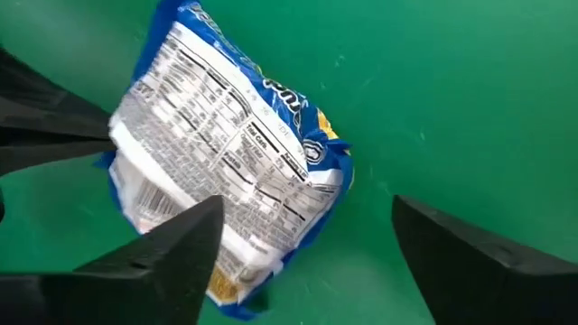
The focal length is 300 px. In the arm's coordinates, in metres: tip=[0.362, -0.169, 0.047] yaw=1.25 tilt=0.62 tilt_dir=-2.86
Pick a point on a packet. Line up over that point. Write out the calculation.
Packet: at (226, 171)
Where the gripper would land: (330, 211)
Offset right in the image: about -0.041 m
Offset up in the image: about 0.017 m
Image right, in the arm's axes = (cos(yaw), sin(yaw)) = (cos(1.25), sin(1.25)) = (0.315, 0.949)
Image up, in the arm's axes = (-sin(yaw), cos(yaw)) = (-0.949, 0.315)
Move = offset right * image right + offset up * image up = -0.041 * (0.315, 0.949) + 0.017 * (-0.949, 0.315) = (-0.029, -0.034) m
Target = tip + move = (0.362, -0.169) + (-0.029, -0.034) = (0.333, -0.203) m
Distance to move = sqrt((-0.029)^2 + (-0.034)^2) = 0.045 m
Lined up already (within 0.02 m)? 0.045 >= 0.02, so no
